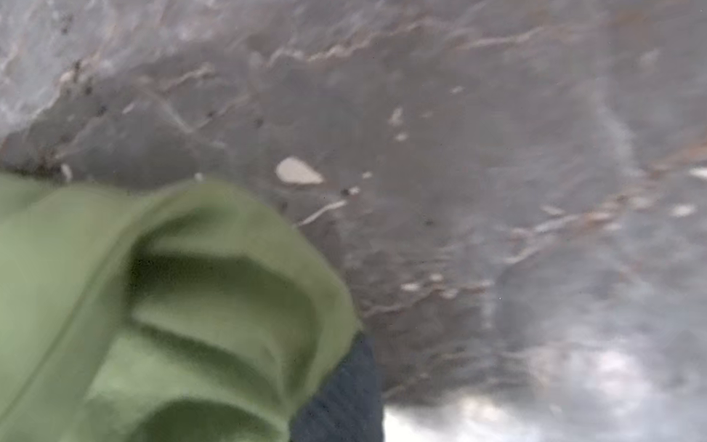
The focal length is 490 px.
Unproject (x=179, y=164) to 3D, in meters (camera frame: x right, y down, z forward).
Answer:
(-0.037, -0.011, 0.101)

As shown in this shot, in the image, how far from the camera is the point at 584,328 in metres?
0.100

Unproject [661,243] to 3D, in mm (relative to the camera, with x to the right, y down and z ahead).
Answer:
(57, 3, 93)

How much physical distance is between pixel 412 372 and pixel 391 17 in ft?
0.222

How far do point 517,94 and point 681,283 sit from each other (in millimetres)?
45

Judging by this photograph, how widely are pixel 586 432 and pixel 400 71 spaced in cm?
7.8

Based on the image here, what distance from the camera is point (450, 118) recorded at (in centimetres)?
9.1

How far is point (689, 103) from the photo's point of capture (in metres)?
0.086

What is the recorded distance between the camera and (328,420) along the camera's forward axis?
90 millimetres

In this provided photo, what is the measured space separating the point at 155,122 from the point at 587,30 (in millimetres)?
85

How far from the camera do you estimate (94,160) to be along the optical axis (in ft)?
0.337

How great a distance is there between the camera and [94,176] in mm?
104

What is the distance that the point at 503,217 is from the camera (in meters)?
0.096

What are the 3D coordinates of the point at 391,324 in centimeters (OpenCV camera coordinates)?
(0.7, 1.9, 10.5)

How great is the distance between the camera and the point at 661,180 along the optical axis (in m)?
0.090

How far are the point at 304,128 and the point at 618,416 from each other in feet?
0.270

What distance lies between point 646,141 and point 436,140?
0.037 metres

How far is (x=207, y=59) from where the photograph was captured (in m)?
0.094
